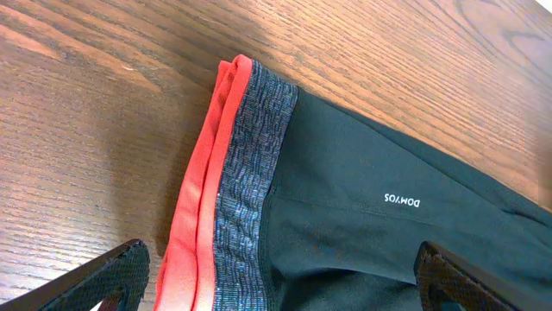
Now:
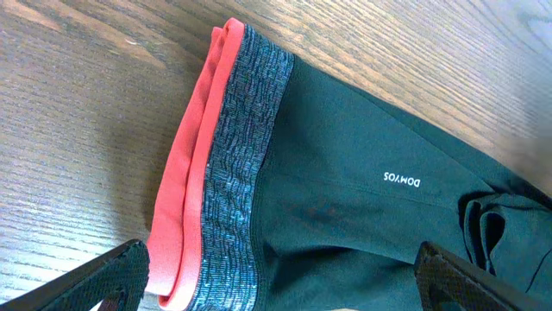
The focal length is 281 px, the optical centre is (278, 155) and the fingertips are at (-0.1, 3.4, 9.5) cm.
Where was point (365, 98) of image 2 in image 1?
[363, 123]
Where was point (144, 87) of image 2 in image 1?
[140, 111]
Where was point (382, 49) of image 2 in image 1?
[371, 68]
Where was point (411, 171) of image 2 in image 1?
[411, 192]
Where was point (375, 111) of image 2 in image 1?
[373, 135]
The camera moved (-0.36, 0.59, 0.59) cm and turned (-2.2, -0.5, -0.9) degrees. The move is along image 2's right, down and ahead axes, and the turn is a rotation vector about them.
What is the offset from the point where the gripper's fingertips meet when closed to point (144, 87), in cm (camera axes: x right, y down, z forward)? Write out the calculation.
In image 1: (140, 111)
Lens distortion: small
Corrected for the turn = (140, 111) rotated by (2.2, 0.5, 0.9) degrees = (143, 98)
Disparity in y = 98 - 87 = 11 px
Pixels from centre = 98 - 155 = -57 px
Depth = (focal length · move down - pixels from centre · move ahead) / disparity = (281 · 0.59 - (-57) · 0.59) / 11 = (165.79 - (-33.63)) / 11 = 199.42 / 11 = 18.1 cm
Right of the camera = (x - centre x) · depth / focal length = (144 - 278) · 18.1 / 281 = -8.6 cm
Down from the camera = (y - centre y) · depth / focal length = (87 - 155) · 18.1 / 281 = -4.4 cm
From the fingertips = (right, down, depth) - fingertips = (-8.6, -4.4, 18.1) - (-0.1, 3.4, 9.5) = (-8.5, -7.8, 8.6) cm
Is that point where the fingertips would close? no
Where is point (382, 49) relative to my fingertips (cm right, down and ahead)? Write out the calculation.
In image 1: (371, 68)
Lens distortion: small
Corrected for the turn = (371, 68) rotated by (2.2, 0.5, 0.9) degrees = (376, 57)
Disparity in y = 57 - 49 = 8 px, too small to triangulate
Depth by eye ≈ 26.7 cm
Right of the camera ≈ 10.0 cm
Down from the camera ≈ -10.2 cm
From the fingertips = (right, down, depth) - fingertips = (10.0, -10.2, 26.7) - (-0.1, 3.4, 9.5) = (10.1, -13.6, 17.2) cm
Is that point where the fingertips would close? no
